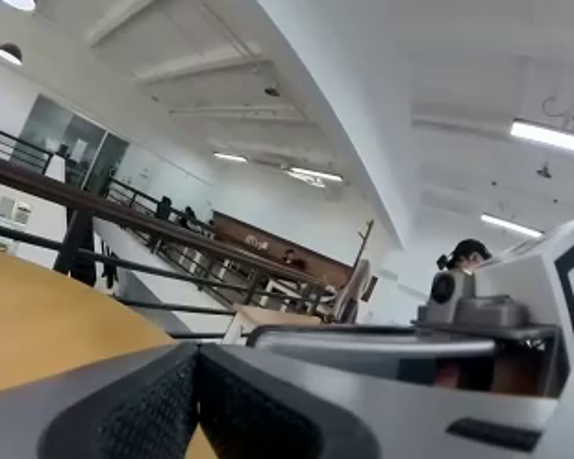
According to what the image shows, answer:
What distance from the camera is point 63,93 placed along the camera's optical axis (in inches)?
149.61

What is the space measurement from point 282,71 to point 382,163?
190.6 centimetres

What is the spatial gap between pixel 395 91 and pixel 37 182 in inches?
131.14

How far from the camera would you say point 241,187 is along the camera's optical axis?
6.35m

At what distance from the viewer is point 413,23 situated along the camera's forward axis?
7.065 ft

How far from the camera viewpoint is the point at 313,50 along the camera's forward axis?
1.62 meters

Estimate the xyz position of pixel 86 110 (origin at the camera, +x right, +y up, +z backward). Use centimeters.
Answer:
(-384.8, 243.7, -424.7)

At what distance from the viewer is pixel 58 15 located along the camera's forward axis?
2.83 metres

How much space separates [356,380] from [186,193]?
623.8 centimetres

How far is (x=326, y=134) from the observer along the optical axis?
7.708 feet

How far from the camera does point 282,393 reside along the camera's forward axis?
0.07m

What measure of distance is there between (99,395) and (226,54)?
14.684ft

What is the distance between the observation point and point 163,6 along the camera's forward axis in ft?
9.15

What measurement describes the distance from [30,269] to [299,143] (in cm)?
552.8

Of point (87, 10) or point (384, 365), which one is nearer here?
point (384, 365)

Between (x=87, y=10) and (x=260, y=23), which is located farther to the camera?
(x=87, y=10)

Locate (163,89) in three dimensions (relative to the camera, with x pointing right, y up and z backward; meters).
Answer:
(-2.374, 2.923, -4.922)

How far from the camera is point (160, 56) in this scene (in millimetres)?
3990

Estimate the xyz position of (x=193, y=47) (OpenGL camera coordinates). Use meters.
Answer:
(-1.262, 2.831, -3.621)

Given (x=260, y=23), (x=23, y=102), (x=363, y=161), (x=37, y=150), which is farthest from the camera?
(x=37, y=150)

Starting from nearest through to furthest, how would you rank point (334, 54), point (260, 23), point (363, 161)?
1. point (260, 23)
2. point (334, 54)
3. point (363, 161)

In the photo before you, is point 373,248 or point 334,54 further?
point 373,248

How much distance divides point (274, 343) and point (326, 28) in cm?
213.4
